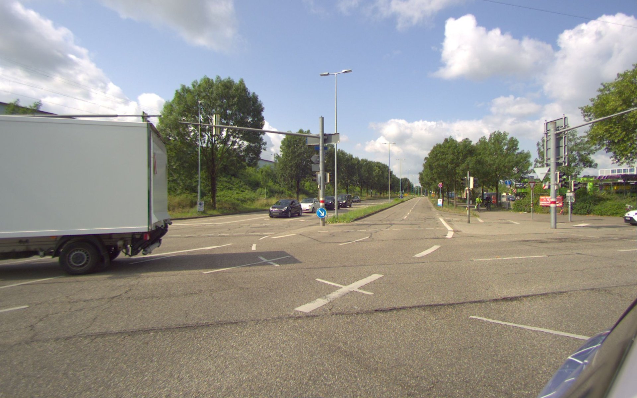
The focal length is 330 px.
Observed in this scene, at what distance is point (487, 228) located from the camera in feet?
59.3

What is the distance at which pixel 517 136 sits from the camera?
4163cm

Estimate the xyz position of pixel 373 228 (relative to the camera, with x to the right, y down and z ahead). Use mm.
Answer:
(3262, 1757, 18255)

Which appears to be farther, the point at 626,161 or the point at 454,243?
the point at 626,161

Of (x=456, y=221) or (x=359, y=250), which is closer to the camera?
(x=359, y=250)

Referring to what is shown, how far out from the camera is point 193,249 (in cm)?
1101

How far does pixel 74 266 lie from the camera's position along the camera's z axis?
673cm

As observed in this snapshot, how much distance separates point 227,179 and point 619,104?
45.7 metres

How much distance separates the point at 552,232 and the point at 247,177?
47956 millimetres

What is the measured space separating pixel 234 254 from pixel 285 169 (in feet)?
145

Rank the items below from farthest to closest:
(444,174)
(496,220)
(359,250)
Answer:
1. (444,174)
2. (496,220)
3. (359,250)

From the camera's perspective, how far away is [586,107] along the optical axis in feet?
111

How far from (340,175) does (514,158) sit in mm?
39047

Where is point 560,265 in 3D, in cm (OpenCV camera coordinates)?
(598, 165, 801)

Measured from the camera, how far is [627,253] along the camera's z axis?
32.1 ft

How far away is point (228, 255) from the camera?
9851 mm

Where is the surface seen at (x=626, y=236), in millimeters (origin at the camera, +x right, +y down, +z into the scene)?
(13434, 1711, 14183)

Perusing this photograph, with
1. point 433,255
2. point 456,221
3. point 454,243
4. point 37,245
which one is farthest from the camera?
point 456,221

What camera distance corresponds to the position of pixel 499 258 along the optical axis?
906 centimetres

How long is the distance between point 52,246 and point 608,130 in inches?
1601

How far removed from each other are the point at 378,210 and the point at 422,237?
2127cm

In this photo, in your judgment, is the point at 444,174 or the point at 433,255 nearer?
the point at 433,255

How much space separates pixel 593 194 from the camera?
1195 inches
